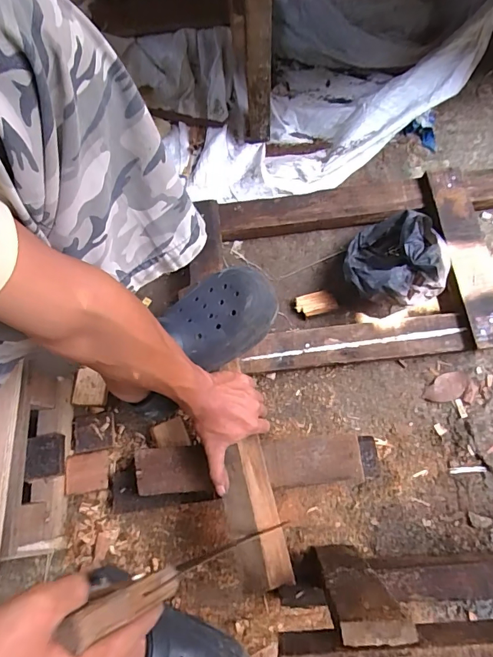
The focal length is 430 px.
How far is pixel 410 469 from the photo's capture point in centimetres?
72.0

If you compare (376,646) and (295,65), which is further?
(295,65)

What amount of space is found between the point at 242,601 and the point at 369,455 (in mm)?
285

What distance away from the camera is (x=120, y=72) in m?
0.29

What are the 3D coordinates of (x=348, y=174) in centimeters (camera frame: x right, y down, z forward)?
(20.2, -30.7, 84.4)

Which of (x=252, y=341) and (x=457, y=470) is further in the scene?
(x=457, y=470)

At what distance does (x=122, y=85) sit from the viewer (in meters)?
0.30

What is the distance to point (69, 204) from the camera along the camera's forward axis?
305 mm

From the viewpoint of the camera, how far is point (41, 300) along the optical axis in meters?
0.29

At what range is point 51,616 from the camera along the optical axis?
245mm

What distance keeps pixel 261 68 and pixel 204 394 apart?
21.15 inches

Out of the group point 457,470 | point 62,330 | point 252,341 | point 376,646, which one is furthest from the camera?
point 457,470

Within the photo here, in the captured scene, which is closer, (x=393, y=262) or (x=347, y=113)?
(x=393, y=262)

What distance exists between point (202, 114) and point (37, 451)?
2.375 ft

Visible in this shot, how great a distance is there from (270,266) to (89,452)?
451mm

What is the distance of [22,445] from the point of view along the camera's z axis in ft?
1.81

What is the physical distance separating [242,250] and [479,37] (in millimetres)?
622

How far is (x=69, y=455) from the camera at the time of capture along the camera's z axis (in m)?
0.71

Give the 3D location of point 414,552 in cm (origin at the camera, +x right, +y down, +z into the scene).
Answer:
(25.2, 33.7, 68.3)

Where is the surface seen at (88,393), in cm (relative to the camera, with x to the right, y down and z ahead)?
(-27.5, 11.3, 73.9)

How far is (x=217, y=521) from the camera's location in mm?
693

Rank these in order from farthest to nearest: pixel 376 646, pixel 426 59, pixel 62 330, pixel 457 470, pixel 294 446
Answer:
1. pixel 426 59
2. pixel 457 470
3. pixel 294 446
4. pixel 376 646
5. pixel 62 330

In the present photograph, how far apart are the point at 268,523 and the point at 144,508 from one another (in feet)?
0.72
